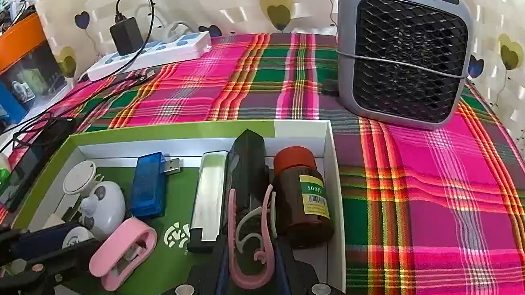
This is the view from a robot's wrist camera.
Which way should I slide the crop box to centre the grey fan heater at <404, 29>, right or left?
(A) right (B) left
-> A
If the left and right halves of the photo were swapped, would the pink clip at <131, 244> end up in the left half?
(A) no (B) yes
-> A
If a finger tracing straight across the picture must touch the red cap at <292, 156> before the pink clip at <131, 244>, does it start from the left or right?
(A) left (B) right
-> B
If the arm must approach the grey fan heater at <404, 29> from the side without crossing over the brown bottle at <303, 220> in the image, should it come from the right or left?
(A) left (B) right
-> B
